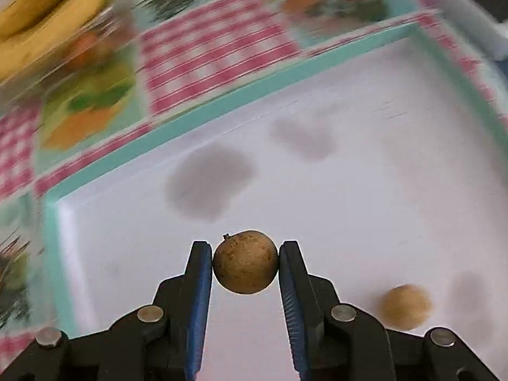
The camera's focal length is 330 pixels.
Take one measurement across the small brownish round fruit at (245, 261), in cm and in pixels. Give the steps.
Physical size ≈ 2.4 cm
Endpoints: (245, 231), (245, 294)
Size in pixels = 294 - 231 = 63 px
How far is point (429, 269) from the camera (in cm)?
15.9
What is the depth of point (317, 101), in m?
0.217
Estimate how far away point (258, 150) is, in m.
0.212
